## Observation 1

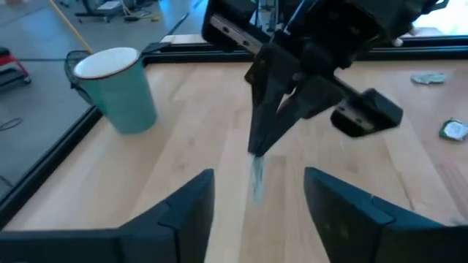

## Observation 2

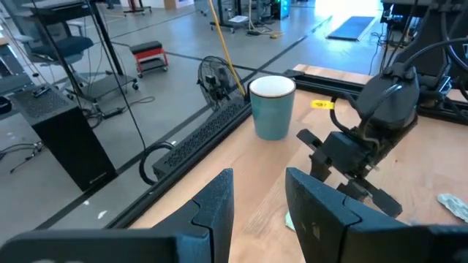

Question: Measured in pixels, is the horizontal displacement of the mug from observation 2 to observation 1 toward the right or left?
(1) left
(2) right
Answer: (1) left

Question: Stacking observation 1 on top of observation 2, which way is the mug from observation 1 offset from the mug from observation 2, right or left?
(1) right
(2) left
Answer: (2) left

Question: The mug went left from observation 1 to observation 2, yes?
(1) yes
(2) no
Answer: (2) no

